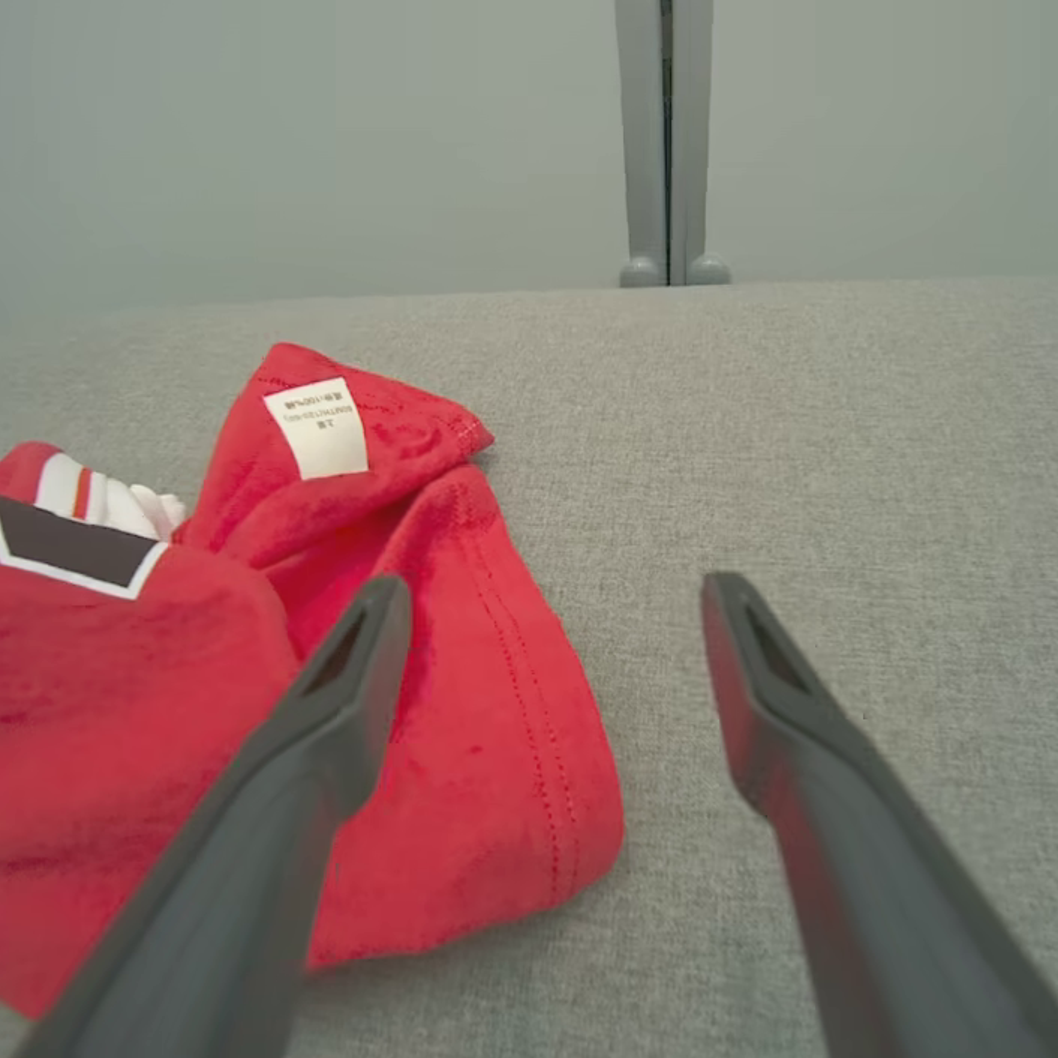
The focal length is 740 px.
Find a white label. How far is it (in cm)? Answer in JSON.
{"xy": [318, 417], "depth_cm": 22.7}
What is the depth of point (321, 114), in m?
0.699
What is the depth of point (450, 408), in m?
0.272
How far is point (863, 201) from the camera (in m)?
0.653
